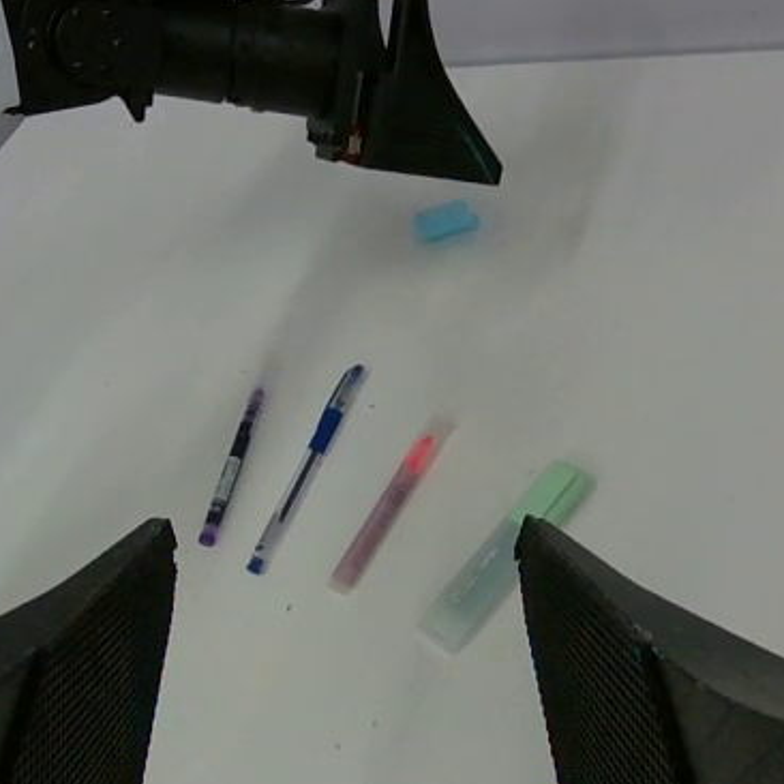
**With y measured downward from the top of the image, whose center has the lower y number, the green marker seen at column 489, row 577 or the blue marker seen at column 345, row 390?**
the blue marker

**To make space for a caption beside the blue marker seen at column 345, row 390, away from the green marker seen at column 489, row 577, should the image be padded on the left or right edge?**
left

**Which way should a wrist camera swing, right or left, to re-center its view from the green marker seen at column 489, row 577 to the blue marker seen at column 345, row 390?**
left

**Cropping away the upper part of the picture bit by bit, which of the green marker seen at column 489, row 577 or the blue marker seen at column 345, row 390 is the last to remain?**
the green marker

